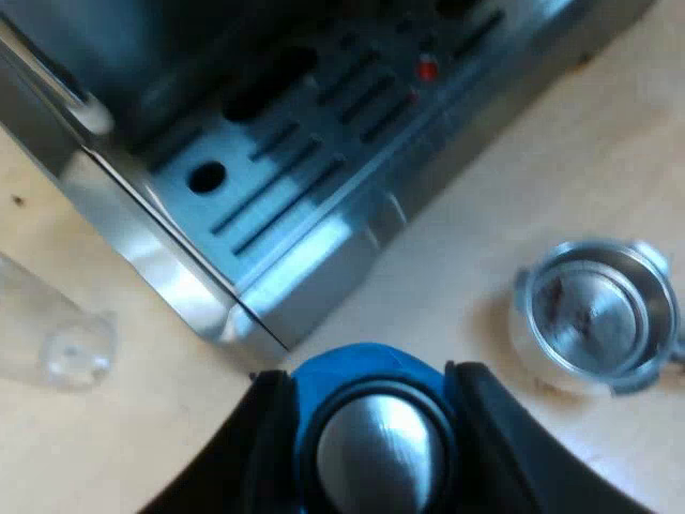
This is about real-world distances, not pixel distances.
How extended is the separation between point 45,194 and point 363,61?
0.200 metres

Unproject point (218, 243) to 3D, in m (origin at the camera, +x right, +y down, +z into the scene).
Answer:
(-0.059, -0.013, 0.288)

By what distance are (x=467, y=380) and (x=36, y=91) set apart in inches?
9.46

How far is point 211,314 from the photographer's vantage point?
0.915 ft

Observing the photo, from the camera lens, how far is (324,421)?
9.8 cm

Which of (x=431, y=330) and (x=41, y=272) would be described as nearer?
(x=431, y=330)

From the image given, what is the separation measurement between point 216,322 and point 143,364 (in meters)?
0.077

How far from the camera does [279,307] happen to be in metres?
0.284

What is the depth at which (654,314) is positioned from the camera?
0.260 meters

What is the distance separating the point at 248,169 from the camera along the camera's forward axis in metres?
0.301

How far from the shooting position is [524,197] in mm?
342

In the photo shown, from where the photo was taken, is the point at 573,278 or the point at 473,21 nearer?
the point at 573,278

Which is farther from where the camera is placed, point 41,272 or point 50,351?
point 41,272

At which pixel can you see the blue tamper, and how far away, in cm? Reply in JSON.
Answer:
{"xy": [377, 455], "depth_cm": 9.6}

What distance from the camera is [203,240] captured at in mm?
290

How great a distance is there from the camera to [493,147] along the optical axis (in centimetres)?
35.5

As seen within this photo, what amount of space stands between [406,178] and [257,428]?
0.716 ft

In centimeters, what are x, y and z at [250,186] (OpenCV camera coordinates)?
(-4.6, -4.0, 29.8)
